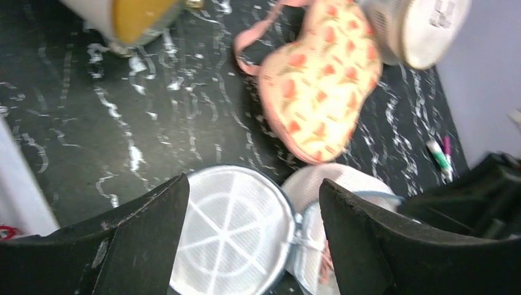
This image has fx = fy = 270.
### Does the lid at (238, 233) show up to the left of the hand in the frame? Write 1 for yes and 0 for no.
1

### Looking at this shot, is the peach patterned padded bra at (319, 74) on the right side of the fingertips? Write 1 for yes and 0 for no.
1

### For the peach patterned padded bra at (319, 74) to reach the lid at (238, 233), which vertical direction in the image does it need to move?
down

